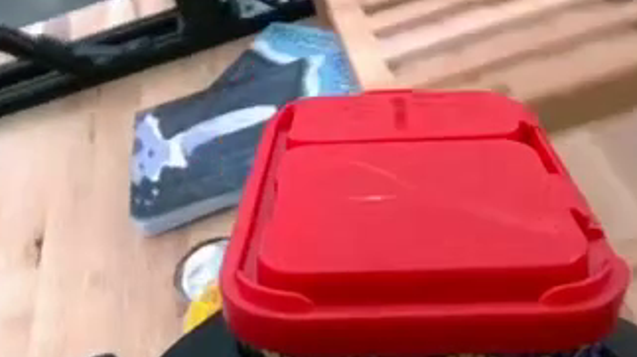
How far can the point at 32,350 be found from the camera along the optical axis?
46.3cm

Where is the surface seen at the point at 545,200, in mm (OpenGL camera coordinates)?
(28, -3, -77)

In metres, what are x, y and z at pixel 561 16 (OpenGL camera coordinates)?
(0.117, 0.077, -0.305)

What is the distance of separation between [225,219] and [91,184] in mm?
154

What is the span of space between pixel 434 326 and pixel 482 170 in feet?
0.08

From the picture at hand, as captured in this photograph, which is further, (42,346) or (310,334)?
(42,346)

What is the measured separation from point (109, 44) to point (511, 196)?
69.9 cm

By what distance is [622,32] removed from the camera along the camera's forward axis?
0.28 m

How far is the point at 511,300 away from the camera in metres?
0.07

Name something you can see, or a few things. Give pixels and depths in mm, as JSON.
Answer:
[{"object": "red-lidded boxy spice tin", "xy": [419, 314], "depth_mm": 67}]

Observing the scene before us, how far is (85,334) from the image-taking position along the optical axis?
460mm

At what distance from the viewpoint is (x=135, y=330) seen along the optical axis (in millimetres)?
451

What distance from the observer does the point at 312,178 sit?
0.280 ft

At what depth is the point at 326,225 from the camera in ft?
0.25

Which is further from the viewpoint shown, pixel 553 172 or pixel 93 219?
pixel 93 219

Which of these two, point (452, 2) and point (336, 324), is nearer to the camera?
point (336, 324)

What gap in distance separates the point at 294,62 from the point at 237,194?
17.1 centimetres

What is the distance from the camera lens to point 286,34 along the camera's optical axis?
2.156 ft
